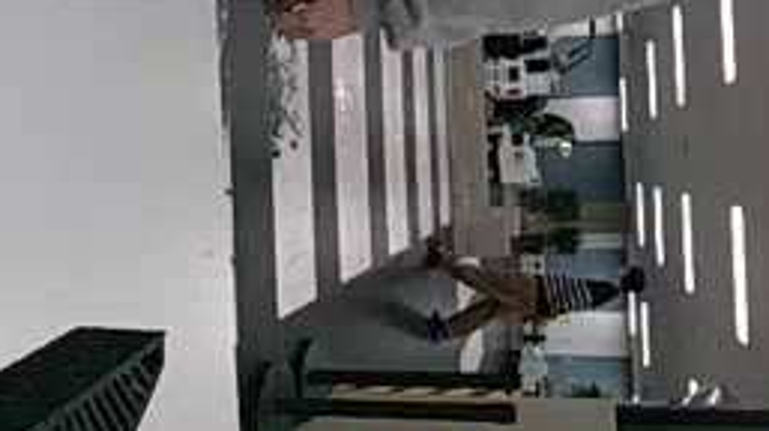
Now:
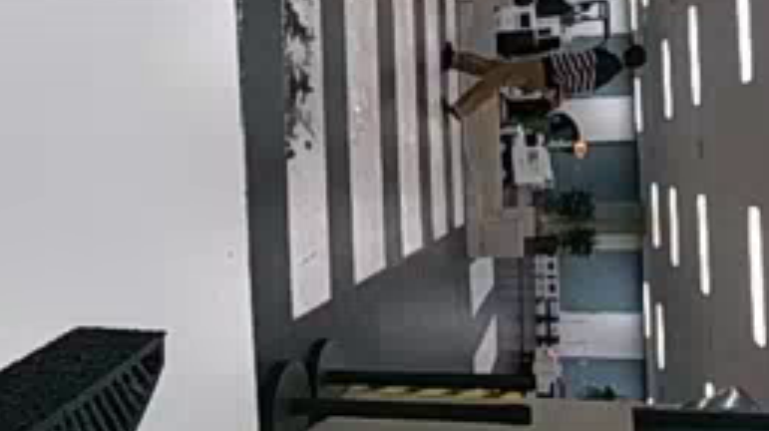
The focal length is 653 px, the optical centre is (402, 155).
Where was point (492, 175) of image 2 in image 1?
[478, 174]
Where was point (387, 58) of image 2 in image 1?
[373, 57]
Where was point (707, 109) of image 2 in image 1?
[691, 108]
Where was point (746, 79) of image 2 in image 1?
[730, 79]
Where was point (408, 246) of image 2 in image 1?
[394, 246]
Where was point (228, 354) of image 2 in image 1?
[210, 355]
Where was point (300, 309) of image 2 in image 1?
[285, 309]
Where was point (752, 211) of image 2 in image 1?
[735, 210]
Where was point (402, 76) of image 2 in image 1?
[388, 75]
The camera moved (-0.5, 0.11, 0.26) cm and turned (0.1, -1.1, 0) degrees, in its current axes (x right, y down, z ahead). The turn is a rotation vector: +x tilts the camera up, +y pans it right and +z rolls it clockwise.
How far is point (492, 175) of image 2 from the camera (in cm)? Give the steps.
In image 1: (478, 174)
Lens distortion: small
Without the rotation = (478, 174) rotated by (-0.1, 1.1, 0) degrees = (491, 175)
Shift in x = 491 - 492 = -1 px, too small to triangulate
Depth ≈ 728.6 cm
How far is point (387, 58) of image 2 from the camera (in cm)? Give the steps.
In image 1: (373, 57)
Lens distortion: small
Without the rotation = (373, 57) rotated by (-0.1, 1.1, 0) degrees = (386, 58)
Shift in x = 386 - 387 = -1 px, too small to triangulate
Depth ≈ 393.7 cm
